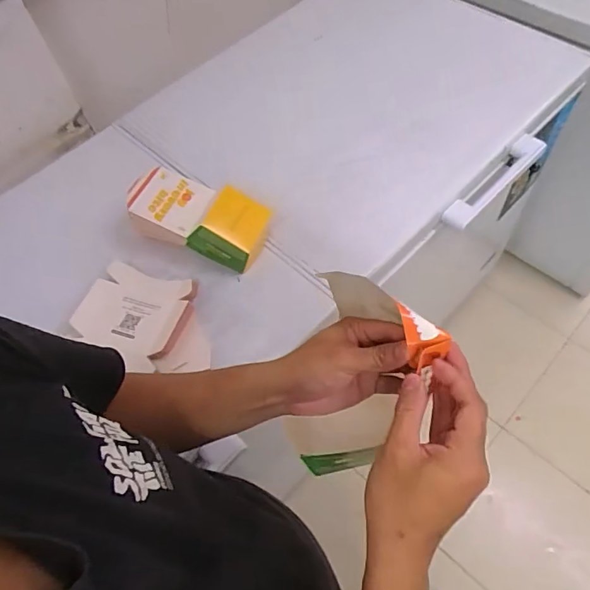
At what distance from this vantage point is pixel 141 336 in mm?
799

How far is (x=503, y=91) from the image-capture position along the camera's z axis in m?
1.03

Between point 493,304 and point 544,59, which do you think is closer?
point 544,59

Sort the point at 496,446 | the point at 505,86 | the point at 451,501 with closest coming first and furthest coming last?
1. the point at 451,501
2. the point at 505,86
3. the point at 496,446

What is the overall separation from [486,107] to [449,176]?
0.19 metres

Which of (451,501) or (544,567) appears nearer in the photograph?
(451,501)

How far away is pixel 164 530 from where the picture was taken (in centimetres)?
30.2

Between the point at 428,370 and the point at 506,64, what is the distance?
3.287 ft

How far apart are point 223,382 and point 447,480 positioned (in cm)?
20.9

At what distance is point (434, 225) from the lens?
95.0cm

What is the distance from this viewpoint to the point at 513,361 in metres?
1.73

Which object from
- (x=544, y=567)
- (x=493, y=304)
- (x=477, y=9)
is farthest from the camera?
(x=493, y=304)

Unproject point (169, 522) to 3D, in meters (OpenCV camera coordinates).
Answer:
(-0.080, 0.146, 0.312)

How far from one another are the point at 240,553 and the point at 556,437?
1.57m

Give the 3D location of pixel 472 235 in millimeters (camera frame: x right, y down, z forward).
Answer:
(634, -211, 1733)

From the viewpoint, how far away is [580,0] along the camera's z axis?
4.636 feet

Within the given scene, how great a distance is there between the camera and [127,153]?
108.0 cm

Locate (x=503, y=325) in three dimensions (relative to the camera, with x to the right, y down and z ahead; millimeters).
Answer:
(771, 114, 1801)

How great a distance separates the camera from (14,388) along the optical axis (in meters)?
0.29

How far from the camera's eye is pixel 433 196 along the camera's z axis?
94.6 centimetres

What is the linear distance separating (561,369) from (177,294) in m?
1.44

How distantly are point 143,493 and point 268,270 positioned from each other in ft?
1.89
